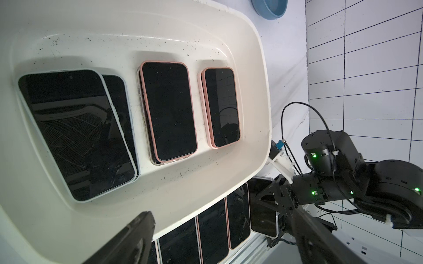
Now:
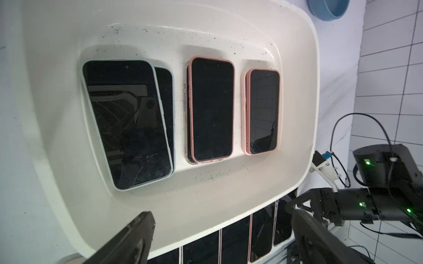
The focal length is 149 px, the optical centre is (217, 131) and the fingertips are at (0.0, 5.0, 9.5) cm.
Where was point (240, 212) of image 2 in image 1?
[208, 201]
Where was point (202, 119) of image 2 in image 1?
[162, 121]
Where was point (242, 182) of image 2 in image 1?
[211, 175]
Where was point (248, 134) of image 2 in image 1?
[211, 129]
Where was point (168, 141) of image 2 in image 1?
[128, 146]
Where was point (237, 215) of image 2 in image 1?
[205, 204]
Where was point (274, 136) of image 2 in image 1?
[237, 128]
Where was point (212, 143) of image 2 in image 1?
[175, 142]
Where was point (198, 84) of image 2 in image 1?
[152, 87]
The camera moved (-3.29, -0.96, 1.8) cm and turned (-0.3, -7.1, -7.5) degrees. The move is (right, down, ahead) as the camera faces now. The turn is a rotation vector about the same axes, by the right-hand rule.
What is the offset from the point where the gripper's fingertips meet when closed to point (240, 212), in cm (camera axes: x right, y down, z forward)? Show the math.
In image 1: (208, 201)
Lens distortion: small
Corrected for the turn = (208, 201) rotated by (0.3, 7.1, 7.5) degrees = (217, 199)
Parallax in x = 217 − 240 = -23 px
Pixels from centre = 217 − 217 = 0 px
Depth = (focal length × move right − pixels from centre × move ahead) / parallax = (149 × (-3.29) − 0 × 1.8) / (-23) = (-490.21 − 0) / (-23) = -490.21 / (-23) = 21.3 cm
Right of the camera ≈ 3.4 cm
Down from the camera ≈ 10.8 cm
Offset = (right, down, depth) − fingertips = (3.4, 10.8, 21.3) − (0.0, 5.0, 9.5) = (3.4, 5.8, 11.8) cm
If I closed now, would that point be between the fingertips? no
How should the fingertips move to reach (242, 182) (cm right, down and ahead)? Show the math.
In image 1: (211, 175)
Lens distortion: small
Corrected for the turn = (211, 175) rotated by (0.3, 7.1, 7.5) degrees = (224, 174)
Parallax in x = 224 − 242 = -18 px
Pixels from centre = 224 − 217 = 7 px
Depth = (focal length × move right − pixels from centre × move ahead) / parallax = (149 × (-3.29) − 7 × 1.8) / (-18) = (-490.21 − 12.6) / (-18) = -502.81 / (-18) = 27.9 cm
Right of the camera ≈ 4.7 cm
Down from the camera ≈ 8.9 cm
Offset = (right, down, depth) − fingertips = (4.7, 8.9, 27.9) − (0.0, 5.0, 9.5) = (4.7, 3.9, 18.4) cm
If I closed now, would that point be between the fingertips? no
